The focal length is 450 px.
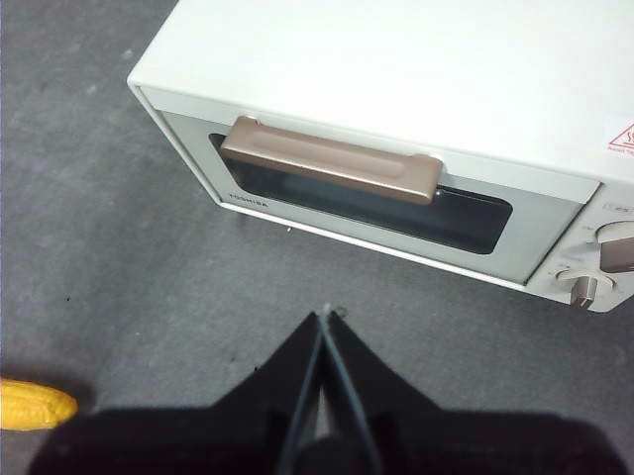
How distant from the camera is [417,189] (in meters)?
0.245

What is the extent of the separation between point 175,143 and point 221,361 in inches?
7.81

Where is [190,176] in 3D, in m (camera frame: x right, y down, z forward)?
(-0.152, -0.067, 0.506)

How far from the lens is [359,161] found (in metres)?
0.258

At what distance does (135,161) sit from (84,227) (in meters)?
0.093

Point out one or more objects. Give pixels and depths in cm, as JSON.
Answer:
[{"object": "oven", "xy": [417, 80], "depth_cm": 25.9}]

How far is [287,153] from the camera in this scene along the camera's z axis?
267mm

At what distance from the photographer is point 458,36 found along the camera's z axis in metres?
0.269

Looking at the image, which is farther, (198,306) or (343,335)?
(198,306)

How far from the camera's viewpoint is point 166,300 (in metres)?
0.444

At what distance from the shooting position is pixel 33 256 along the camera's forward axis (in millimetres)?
486

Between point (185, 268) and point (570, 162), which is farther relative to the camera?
point (185, 268)

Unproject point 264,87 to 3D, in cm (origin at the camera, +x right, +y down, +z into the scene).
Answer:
(-3.7, -9.1, 27.4)

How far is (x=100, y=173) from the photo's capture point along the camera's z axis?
0.523m

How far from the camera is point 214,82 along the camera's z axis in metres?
0.281

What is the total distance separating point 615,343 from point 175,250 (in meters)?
0.415

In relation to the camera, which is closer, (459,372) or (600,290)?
(600,290)

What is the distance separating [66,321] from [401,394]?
457 mm
